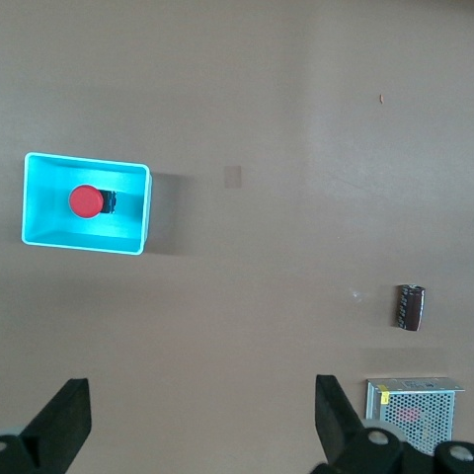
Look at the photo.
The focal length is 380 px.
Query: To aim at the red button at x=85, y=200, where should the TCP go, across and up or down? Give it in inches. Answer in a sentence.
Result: Relative to where the gripper currently aims, the red button at x=85, y=200 lies 6.2 inches to the left and 3.3 inches up.
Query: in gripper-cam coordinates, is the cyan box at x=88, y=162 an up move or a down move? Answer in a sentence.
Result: Judging by the wrist camera, the tool tip reaches alignment with the cyan box at x=88, y=162 by moving up.
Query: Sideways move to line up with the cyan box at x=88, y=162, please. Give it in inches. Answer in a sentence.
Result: To be in line with the cyan box at x=88, y=162, the fingertips should slide 6.3 inches to the left.
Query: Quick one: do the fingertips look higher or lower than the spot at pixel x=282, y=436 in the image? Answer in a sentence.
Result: The fingertips are higher in the image.
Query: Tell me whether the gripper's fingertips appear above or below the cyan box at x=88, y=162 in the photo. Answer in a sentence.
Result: In the photo, the gripper's fingertips are below the cyan box at x=88, y=162.
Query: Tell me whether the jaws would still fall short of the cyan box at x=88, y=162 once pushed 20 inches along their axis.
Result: No.
